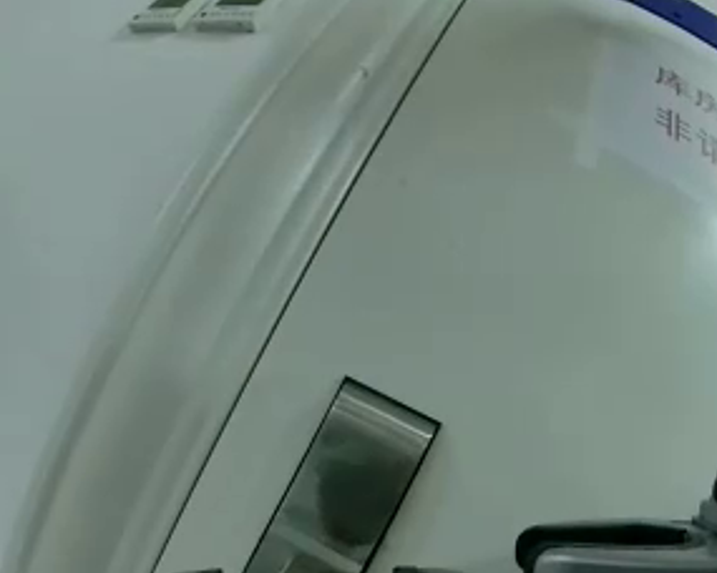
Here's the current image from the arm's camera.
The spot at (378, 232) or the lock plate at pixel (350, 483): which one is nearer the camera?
lock plate at pixel (350, 483)

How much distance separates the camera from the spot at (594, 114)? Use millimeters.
322

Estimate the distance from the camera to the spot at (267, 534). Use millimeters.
197

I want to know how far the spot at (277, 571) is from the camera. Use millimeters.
187

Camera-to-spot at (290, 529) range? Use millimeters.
198

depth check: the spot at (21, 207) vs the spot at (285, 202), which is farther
spot at (21, 207)

